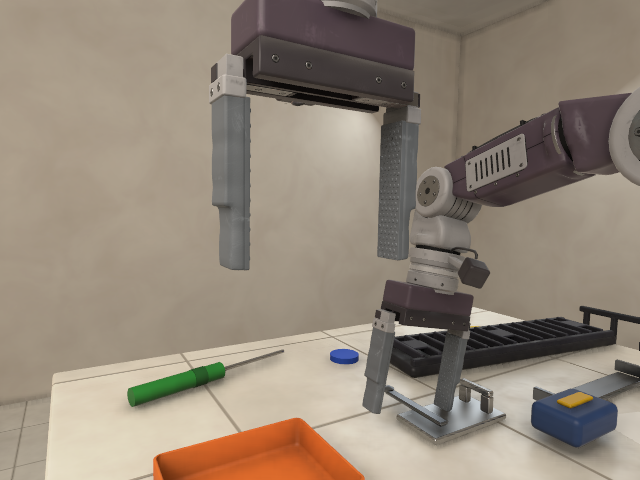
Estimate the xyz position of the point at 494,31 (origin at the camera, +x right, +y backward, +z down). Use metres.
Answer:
(1.367, -3.348, -1.633)

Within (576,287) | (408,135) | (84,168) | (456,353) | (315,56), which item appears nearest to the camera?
(315,56)

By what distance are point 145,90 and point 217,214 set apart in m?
0.812

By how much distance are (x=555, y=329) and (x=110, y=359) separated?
2.339 m

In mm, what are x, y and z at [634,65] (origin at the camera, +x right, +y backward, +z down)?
(1866, -2536, -1035)

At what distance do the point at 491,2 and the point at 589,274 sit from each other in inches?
78.44

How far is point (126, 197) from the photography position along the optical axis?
2.411 metres

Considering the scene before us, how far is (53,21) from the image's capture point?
2.172 meters

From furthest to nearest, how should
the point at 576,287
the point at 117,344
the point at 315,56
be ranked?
1. the point at 576,287
2. the point at 117,344
3. the point at 315,56

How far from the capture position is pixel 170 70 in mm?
2475

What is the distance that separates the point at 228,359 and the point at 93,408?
23.4 centimetres

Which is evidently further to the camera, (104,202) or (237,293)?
(237,293)

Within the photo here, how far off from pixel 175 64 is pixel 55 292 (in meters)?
1.434

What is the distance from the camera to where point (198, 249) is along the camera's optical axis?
2641mm

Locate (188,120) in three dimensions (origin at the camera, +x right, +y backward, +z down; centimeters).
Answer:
(-78.4, -254.9, -71.3)

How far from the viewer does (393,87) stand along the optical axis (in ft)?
0.903

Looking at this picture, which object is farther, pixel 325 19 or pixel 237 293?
pixel 237 293

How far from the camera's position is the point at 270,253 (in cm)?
289.1

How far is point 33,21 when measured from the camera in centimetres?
213.1

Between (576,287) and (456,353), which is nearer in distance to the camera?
(456,353)

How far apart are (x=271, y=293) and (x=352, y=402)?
235.2 cm

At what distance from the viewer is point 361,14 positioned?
25.5 cm

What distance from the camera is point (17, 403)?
2.218 metres
